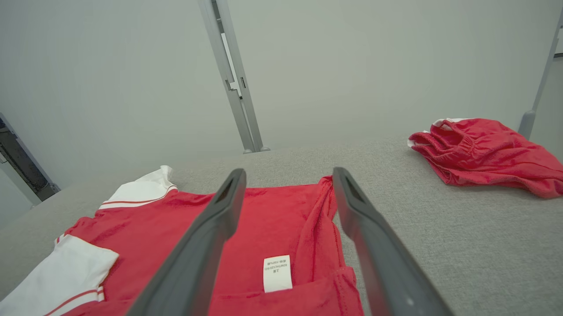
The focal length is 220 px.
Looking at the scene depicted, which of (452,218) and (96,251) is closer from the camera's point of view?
(452,218)

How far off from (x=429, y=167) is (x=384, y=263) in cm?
33.4

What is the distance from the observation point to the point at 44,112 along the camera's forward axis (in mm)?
828

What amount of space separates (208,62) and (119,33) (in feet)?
0.979

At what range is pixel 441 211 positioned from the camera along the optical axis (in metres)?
0.253

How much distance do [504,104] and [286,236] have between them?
0.906 metres

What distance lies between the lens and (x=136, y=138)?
85.9 cm

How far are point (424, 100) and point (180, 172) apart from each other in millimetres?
769

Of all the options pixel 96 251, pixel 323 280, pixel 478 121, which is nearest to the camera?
pixel 323 280

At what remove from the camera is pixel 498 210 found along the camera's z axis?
0.239 meters

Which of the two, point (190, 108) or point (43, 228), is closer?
point (43, 228)

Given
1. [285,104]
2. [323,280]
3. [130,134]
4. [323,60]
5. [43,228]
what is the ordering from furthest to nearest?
1. [130,134]
2. [285,104]
3. [323,60]
4. [43,228]
5. [323,280]

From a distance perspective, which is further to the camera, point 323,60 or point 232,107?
point 232,107

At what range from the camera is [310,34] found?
645 millimetres

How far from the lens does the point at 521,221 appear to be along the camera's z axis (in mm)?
222

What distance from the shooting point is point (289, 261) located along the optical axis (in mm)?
210

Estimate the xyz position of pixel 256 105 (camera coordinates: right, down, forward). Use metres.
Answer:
(-0.087, -0.185, 0.763)

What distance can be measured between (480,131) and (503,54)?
0.577 m

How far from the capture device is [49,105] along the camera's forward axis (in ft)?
2.671

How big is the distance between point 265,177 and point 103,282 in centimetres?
25.5

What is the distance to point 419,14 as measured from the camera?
1.973 feet

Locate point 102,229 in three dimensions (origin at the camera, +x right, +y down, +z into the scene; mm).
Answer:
(-270, 108, 319)

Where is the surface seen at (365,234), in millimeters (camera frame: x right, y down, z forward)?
(28, 25, 72)
